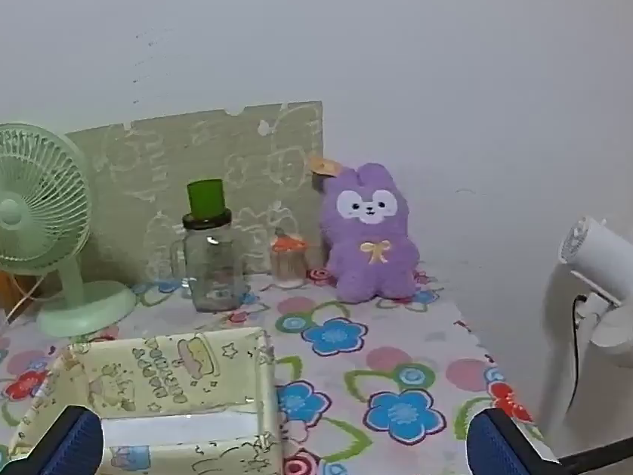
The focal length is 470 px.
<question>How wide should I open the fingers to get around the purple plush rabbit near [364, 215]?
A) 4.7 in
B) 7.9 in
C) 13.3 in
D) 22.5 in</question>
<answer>A</answer>
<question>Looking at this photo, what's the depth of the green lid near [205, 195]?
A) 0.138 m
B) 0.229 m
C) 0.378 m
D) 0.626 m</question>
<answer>D</answer>
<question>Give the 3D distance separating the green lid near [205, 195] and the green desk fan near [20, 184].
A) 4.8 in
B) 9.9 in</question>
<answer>B</answer>
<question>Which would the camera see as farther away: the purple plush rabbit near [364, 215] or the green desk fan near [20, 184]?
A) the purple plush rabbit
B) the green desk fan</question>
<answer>A</answer>
